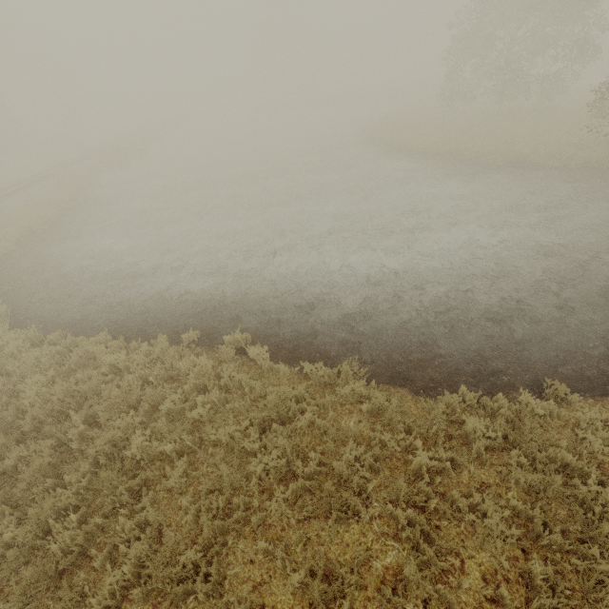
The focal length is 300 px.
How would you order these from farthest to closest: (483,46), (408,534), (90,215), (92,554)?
(483,46) > (90,215) > (92,554) > (408,534)

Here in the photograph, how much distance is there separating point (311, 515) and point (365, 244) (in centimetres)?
862

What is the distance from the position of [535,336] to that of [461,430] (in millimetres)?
3217

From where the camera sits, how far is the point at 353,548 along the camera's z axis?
394cm

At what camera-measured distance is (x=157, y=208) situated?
1689 cm

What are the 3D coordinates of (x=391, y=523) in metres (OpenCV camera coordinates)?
(1.19, 2.99, 4.15)

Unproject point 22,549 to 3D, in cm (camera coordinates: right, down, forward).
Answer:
(-389, 338, 420)

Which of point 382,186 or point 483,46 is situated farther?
point 483,46

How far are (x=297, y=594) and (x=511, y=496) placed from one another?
3.13 m

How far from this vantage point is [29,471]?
471 centimetres

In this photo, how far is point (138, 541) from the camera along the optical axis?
4016mm

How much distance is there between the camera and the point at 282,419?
5.53 m

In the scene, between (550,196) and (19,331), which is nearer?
(19,331)

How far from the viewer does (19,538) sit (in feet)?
14.0

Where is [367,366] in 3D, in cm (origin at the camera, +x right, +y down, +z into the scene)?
(132, 130, 635)

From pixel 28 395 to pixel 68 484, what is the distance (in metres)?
2.31

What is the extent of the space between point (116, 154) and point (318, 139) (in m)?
17.3

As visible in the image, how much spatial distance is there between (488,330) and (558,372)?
1.44 meters

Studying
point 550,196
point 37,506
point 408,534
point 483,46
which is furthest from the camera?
point 483,46

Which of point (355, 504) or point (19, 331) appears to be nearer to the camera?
point (355, 504)

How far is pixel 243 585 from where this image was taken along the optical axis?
3.70 meters

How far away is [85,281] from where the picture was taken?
36.0ft

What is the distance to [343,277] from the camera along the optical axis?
926cm
